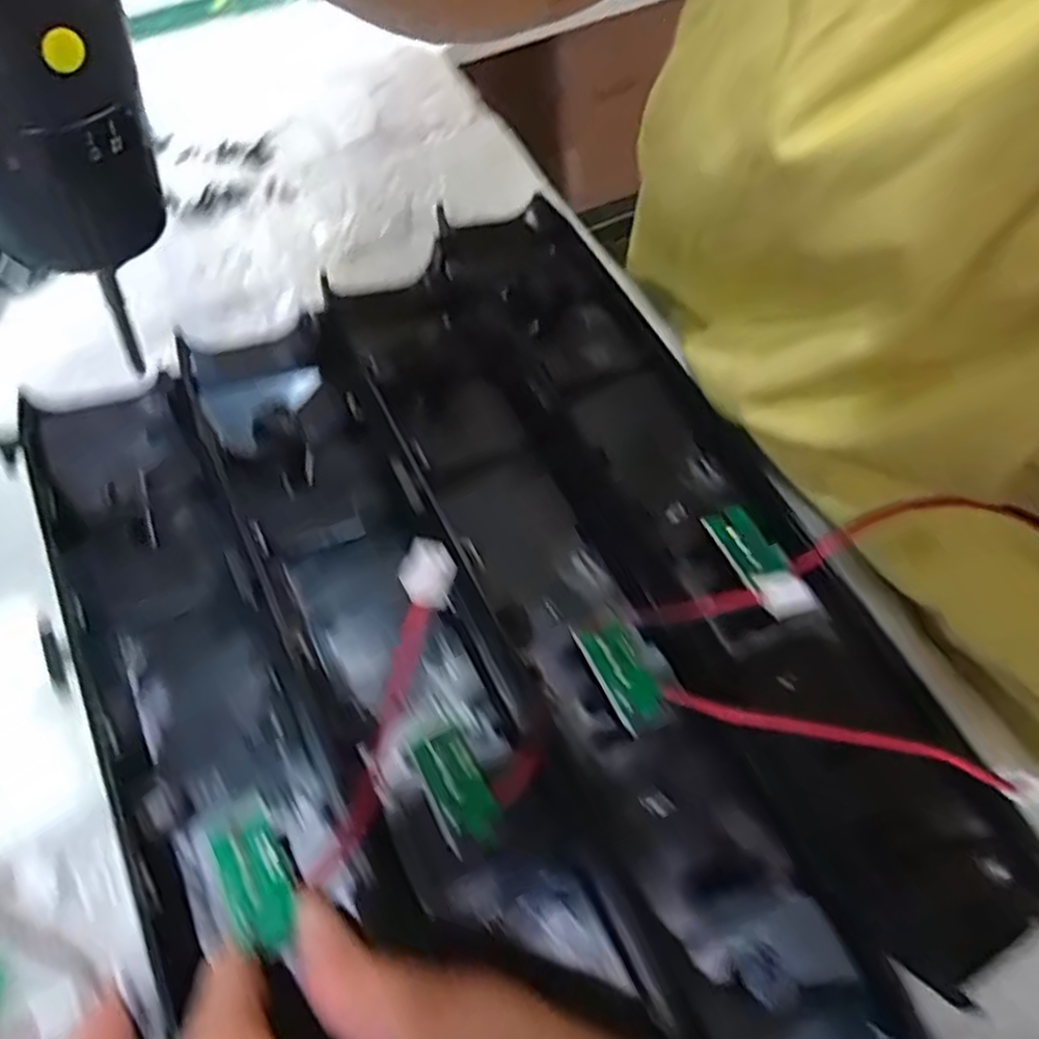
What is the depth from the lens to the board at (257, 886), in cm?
17.9
